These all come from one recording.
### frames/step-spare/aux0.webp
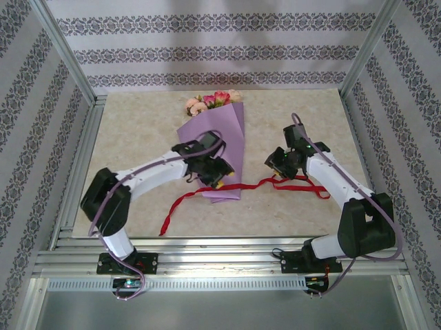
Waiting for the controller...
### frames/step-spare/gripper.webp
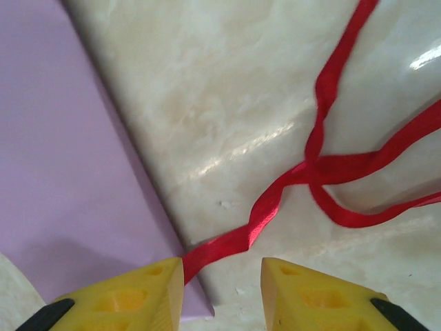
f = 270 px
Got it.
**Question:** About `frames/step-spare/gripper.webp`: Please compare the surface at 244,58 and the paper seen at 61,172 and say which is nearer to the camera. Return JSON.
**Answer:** {"value": "surface at 244,58"}

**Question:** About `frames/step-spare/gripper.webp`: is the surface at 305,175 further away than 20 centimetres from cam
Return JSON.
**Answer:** {"value": false}

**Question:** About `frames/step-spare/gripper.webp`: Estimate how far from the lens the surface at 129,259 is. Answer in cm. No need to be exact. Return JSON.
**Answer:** {"value_cm": 23}

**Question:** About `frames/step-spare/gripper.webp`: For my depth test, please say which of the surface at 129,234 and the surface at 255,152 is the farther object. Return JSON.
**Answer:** {"value": "surface at 129,234"}

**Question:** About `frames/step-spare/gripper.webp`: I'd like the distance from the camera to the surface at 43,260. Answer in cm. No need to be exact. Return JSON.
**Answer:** {"value_cm": 27}

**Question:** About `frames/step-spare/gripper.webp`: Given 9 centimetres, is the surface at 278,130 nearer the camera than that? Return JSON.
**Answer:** {"value": false}

